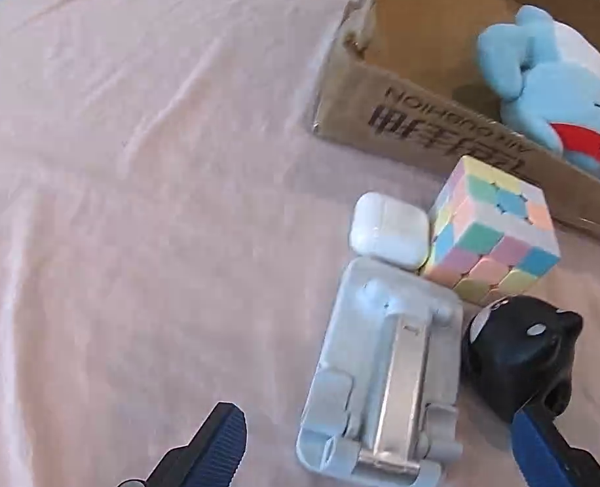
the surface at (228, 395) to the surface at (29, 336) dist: 0.094 m.
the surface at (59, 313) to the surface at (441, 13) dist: 0.390 m.
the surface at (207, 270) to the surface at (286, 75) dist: 0.203 m.
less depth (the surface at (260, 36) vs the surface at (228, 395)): The surface at (228, 395).
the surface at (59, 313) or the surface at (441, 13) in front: The surface at (59, 313).
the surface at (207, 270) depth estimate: 0.186 m.
